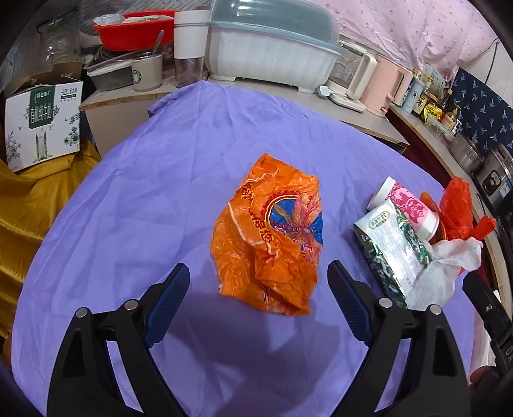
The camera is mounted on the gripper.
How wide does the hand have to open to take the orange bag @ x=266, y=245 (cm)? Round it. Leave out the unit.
9
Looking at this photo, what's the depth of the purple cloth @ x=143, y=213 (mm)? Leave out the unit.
158
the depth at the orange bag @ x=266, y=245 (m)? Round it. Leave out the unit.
0.13
